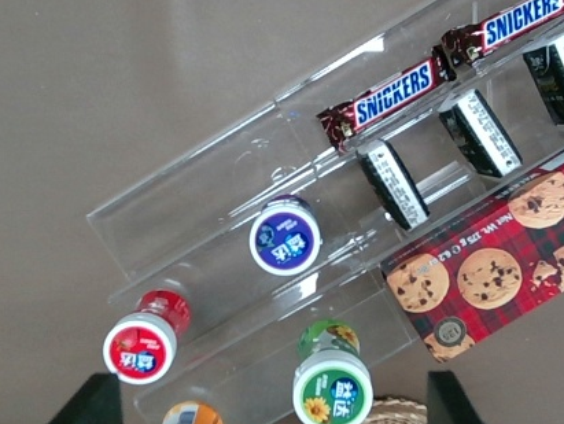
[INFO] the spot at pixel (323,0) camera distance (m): 0.55
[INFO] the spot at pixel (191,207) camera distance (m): 0.58
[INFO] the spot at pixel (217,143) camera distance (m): 0.57
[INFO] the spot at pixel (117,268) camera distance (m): 0.60
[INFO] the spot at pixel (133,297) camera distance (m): 0.55
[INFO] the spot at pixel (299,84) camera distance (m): 0.56
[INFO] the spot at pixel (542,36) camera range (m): 0.41
